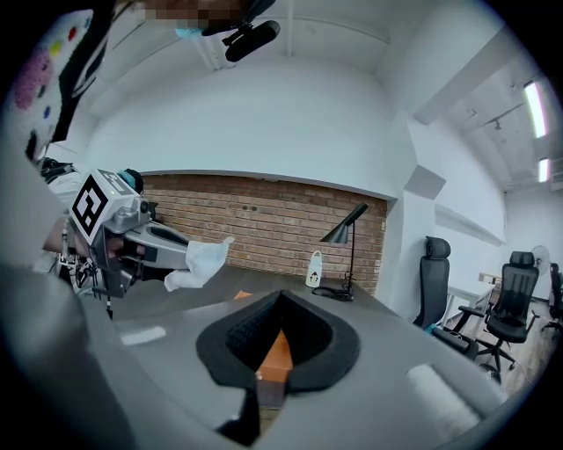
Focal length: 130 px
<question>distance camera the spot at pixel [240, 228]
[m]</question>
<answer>0.969</answer>
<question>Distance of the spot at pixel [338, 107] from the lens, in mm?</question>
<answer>846</answer>
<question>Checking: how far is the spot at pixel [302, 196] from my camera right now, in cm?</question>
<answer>96.7</answer>
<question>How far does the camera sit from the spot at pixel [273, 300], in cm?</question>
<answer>9.5</answer>
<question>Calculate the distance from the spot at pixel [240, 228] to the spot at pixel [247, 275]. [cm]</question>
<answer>35.2</answer>
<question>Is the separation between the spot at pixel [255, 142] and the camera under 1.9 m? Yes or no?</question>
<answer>Yes.</answer>
